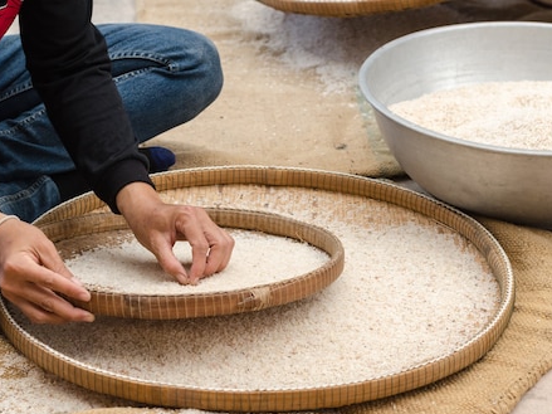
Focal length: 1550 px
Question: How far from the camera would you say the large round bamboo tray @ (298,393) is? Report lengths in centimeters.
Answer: 210.5 centimeters

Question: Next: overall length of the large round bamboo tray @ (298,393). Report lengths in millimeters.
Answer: 730 millimeters

